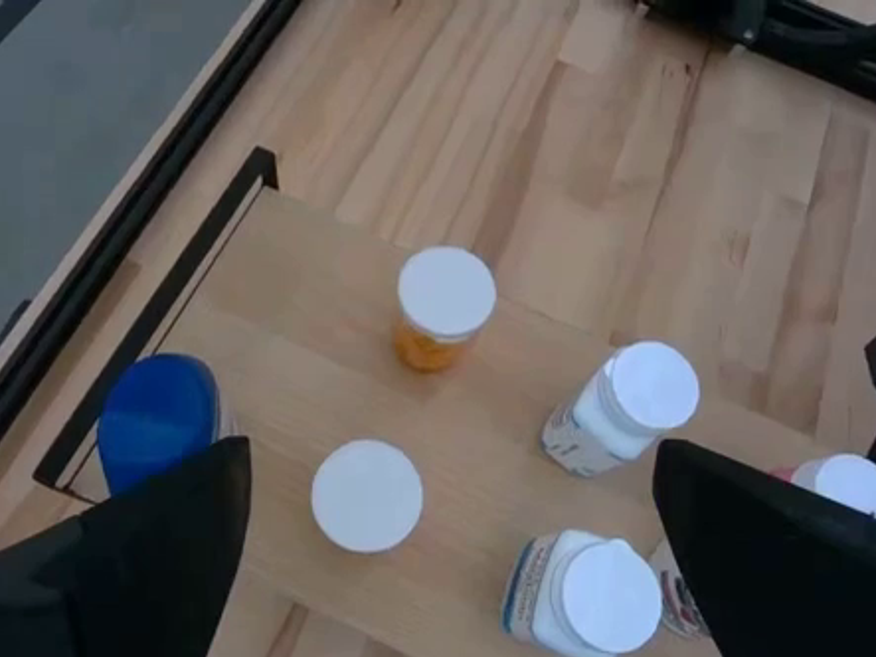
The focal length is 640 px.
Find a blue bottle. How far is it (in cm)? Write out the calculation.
Position in the image: (163, 418)
Opposite edges: (97, 443), (216, 384)
Apparent size = sqrt((216 - 97)^2 + (443 - 384)^2) = 133 px
Real size: about 4.6 cm
Distance from the camera = focal length * real size / apparent size = 640 * 4.6 / 133 = 22.1 cm
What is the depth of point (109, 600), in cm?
6.2
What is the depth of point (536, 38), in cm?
64.3
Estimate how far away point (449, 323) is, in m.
0.290
